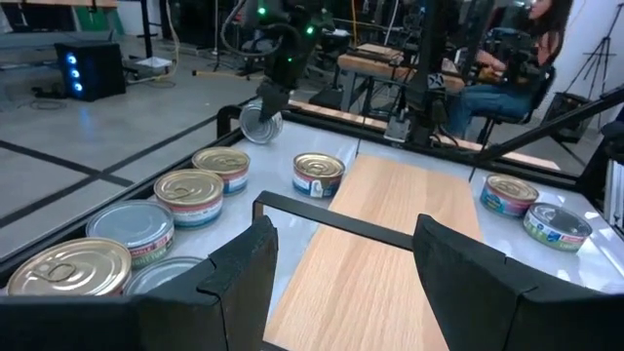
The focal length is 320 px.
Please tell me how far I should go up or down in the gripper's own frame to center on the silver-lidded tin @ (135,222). 11.7 centimeters down
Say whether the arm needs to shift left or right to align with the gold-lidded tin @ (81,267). Left
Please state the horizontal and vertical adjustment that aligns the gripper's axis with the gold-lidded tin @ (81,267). 22.7 centimeters left; 12.0 centimeters down
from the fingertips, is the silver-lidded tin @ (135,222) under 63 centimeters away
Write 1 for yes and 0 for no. 1
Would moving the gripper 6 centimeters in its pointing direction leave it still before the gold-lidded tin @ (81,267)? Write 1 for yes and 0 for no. 1
